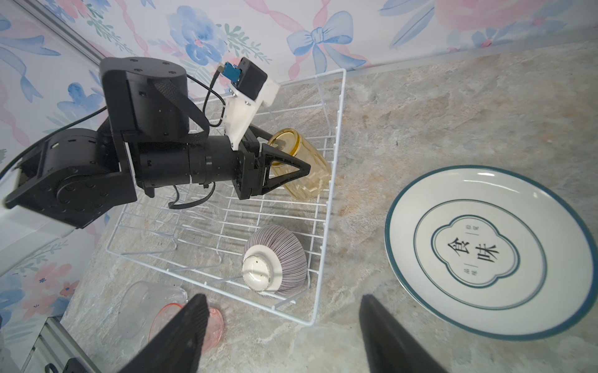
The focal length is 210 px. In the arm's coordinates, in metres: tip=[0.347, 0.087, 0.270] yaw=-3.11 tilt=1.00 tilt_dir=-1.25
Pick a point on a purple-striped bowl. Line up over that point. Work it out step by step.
Purple-striped bowl: at (275, 261)
Spot straight below the gripper: (354, 300)
Offset right in the picture ≈ -0.093 m
Offset up in the picture ≈ 0.049 m
Picture right, in the arm's axes = (cos(yaw), sin(yaw)) = (cos(-3.11), sin(-3.11)) = (-1.000, -0.032)
Picture up, in the arm's axes = (-sin(yaw), cos(yaw)) = (0.032, -1.000)
Move = offset right × picture right + offset up × picture up = -0.093 × (-1.000, -0.032) + 0.049 × (0.032, -1.000) = (0.095, -0.046) m
Goal = tip + move = (0.347, 0.087) + (0.095, -0.046) = (0.442, 0.041) m
Distance to move = √(0.095² + (-0.046)²) = 0.106 m
Lined up already (within 0.02 m)? 0.106 ≥ 0.02, so no
